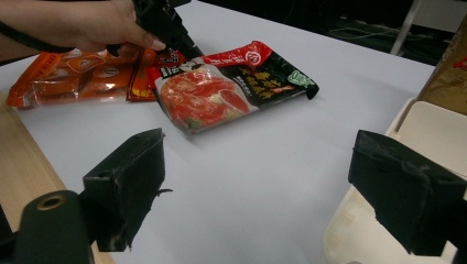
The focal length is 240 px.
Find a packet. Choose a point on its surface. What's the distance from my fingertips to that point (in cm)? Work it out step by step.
Where the fingertips would meet: at (251, 145), depth: about 11.2 cm
Packet: at (218, 87), depth: about 32.1 cm
Ahead = object depth - fingertip depth = 32.1 - 11.2 = 20.9 cm
Right of the fingertips: about -2.8 cm
Down from the fingertips: about -6.6 cm
Distance = sqrt(ahead^2 + right^2 + down^2) = sqrt(20.9^2 + (-2.8)^2 + (-6.6)^2) = 22.1 cm
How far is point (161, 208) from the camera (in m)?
0.233
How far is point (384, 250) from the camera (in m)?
0.193
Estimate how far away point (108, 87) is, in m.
0.360
